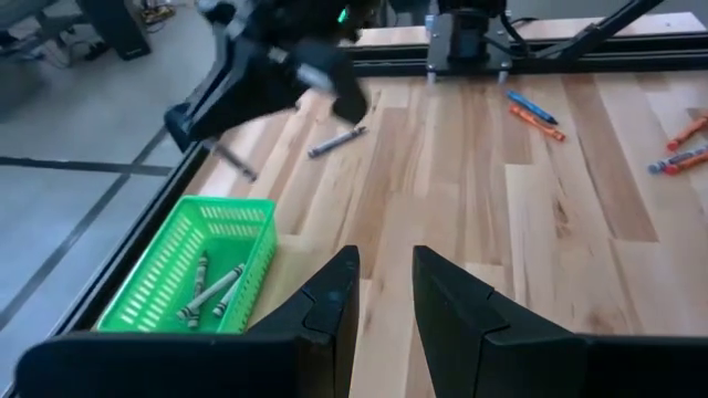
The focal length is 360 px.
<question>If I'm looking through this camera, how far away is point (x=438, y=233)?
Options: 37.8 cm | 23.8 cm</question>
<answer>37.8 cm</answer>
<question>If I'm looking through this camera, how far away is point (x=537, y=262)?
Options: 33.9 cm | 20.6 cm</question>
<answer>33.9 cm</answer>
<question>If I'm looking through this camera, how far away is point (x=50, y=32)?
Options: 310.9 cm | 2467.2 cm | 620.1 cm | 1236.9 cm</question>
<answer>310.9 cm</answer>
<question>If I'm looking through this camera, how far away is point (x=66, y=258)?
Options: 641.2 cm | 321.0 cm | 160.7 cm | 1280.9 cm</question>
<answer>160.7 cm</answer>
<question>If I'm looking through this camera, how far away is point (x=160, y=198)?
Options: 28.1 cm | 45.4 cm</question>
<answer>45.4 cm</answer>
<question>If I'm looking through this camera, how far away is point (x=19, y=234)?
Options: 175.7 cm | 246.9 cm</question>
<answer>175.7 cm</answer>
